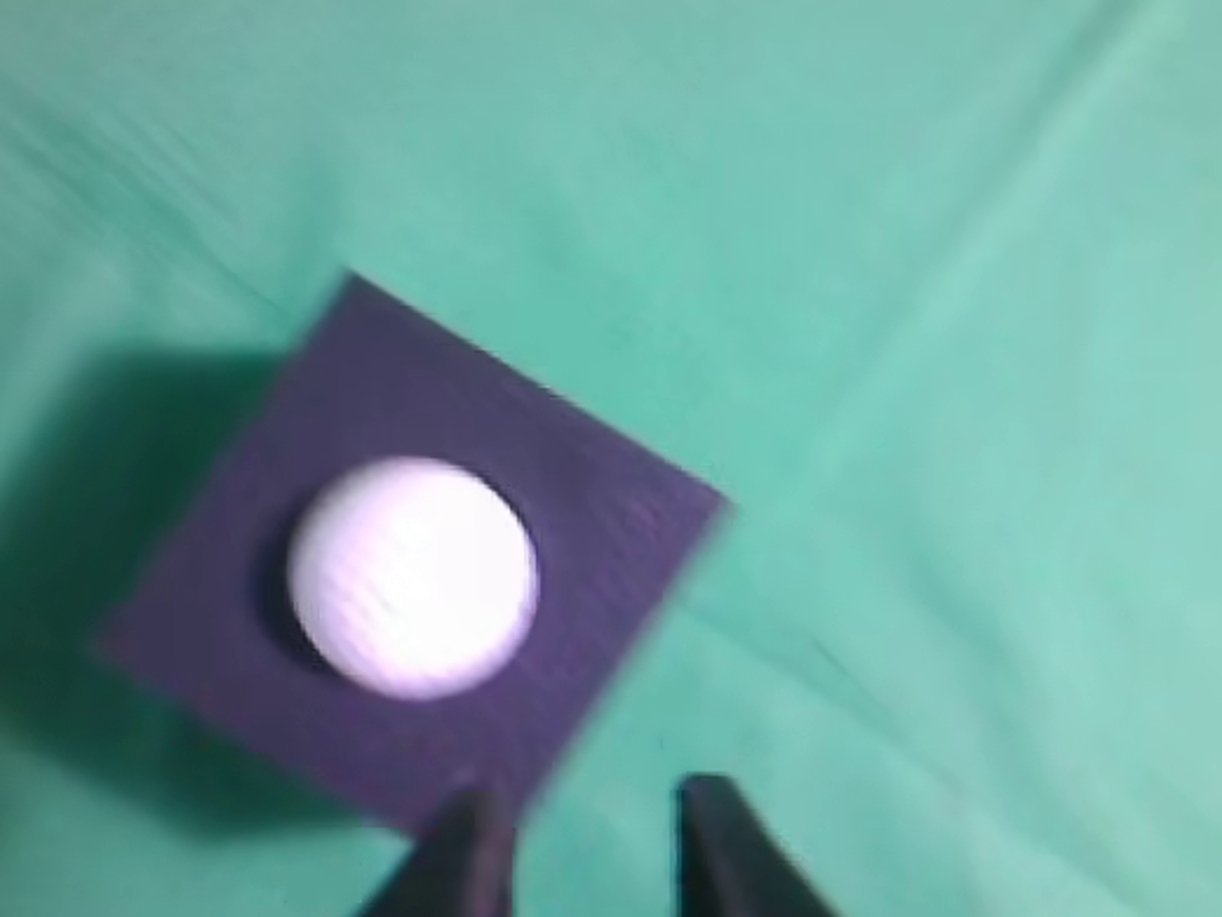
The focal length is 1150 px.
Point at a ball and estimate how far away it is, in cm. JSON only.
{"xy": [412, 577], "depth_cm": 20.1}
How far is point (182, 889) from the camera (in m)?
0.292
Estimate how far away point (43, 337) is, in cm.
30.1
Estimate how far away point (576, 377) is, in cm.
29.8
